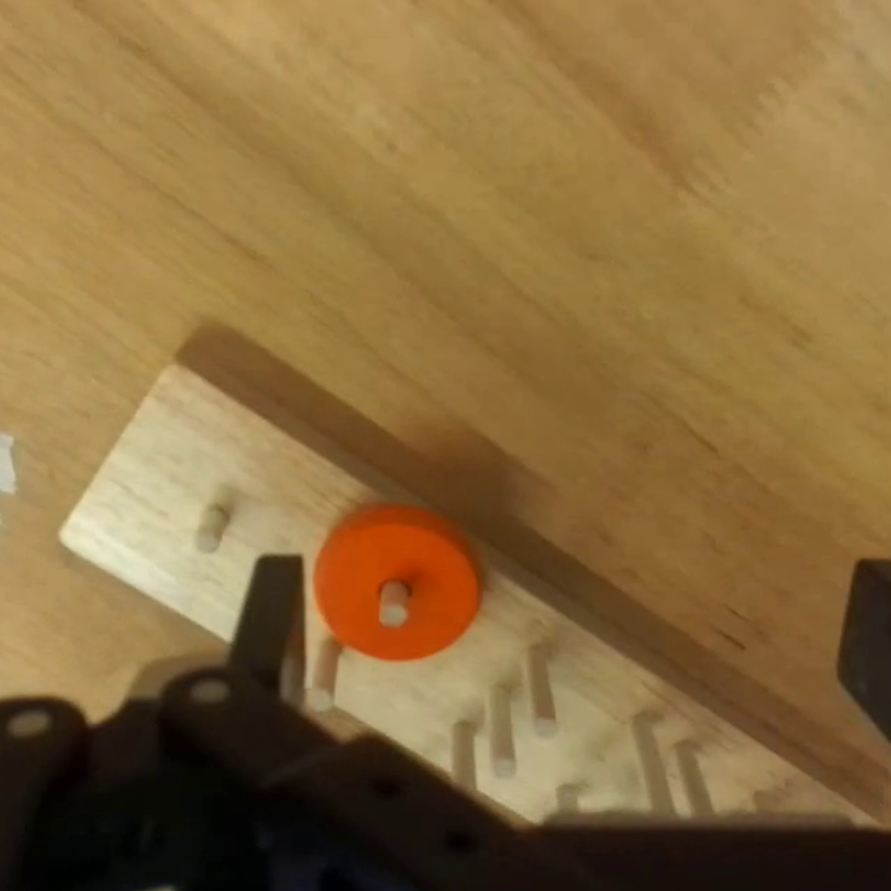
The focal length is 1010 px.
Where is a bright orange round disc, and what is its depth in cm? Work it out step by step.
Position in the image: (434, 582)
Edge pixels: (379, 503), (404, 662)
Apparent span = √((404 − 379)² + (662 − 503)²) = 161 px
Actual span ≈ 3.6 cm
Distance from the camera = focal length × actual span / apparent span = 1010 × 3.6 / 161 = 22.6 cm
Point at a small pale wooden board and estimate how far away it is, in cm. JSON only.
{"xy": [185, 457], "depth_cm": 22.0}
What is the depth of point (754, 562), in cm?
23.6
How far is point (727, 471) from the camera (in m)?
0.227
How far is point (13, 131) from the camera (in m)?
0.202
